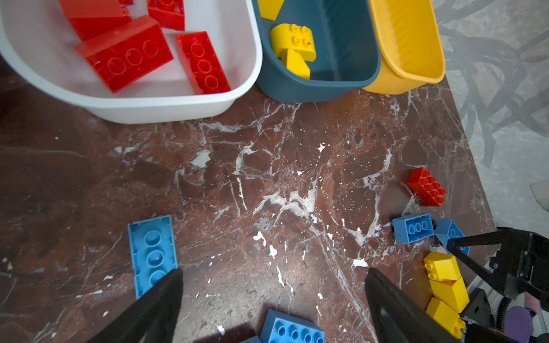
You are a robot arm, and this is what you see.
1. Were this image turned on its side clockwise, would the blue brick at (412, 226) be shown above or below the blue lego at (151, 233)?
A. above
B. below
B
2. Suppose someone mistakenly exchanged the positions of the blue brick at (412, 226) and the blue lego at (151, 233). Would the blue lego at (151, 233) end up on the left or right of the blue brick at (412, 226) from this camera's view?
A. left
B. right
B
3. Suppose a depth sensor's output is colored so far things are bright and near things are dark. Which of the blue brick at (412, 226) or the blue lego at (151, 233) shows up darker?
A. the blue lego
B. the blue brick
A
